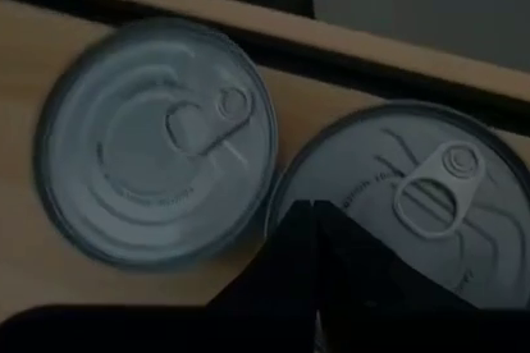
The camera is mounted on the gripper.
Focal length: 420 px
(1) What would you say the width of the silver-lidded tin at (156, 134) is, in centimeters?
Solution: About 8.6 centimeters across.
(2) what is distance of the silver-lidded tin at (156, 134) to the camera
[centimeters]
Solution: I'd say 14.5 centimeters.
